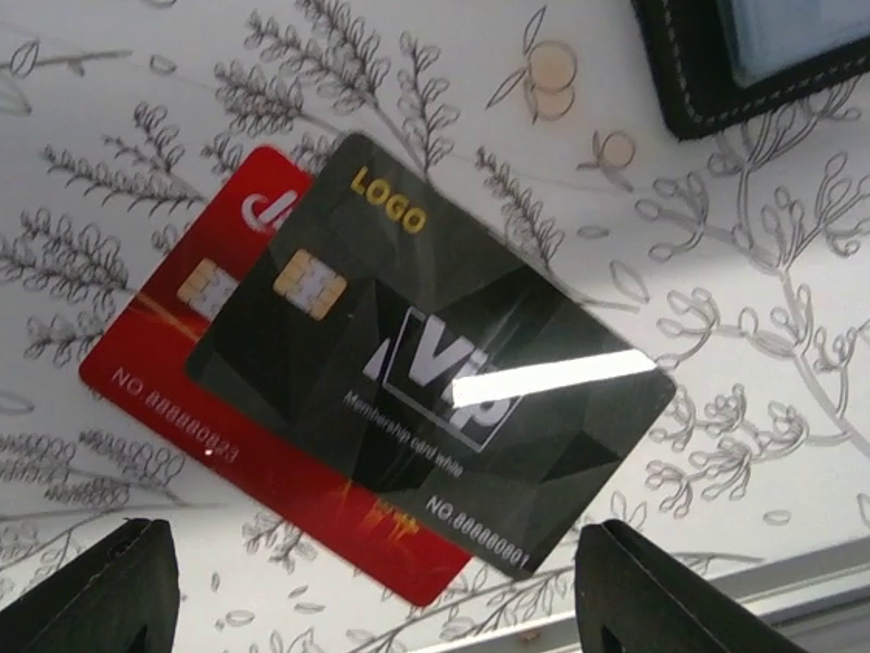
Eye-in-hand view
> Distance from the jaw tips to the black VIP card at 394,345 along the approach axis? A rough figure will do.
About 4 cm.
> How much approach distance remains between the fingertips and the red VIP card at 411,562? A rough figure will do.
About 3 cm.
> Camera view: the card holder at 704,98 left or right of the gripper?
Right.
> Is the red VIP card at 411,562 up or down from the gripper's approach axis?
Down.
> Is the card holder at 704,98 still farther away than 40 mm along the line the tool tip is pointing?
Yes.
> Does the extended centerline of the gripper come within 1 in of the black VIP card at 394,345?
Yes.
